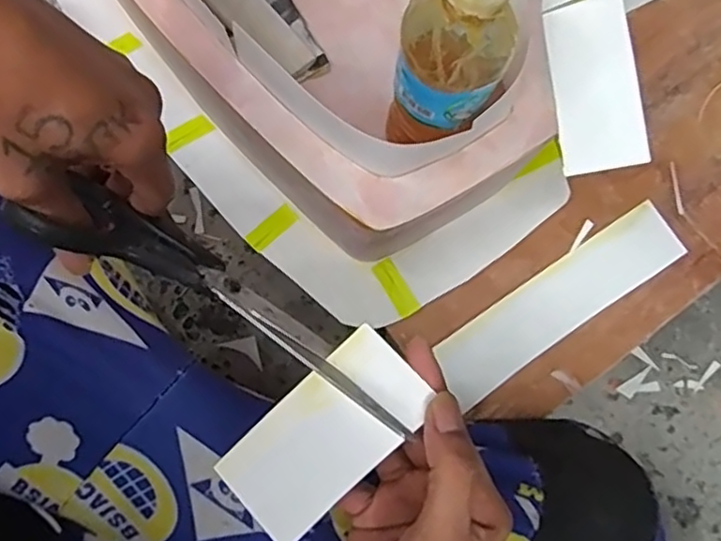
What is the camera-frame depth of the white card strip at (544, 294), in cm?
51.8
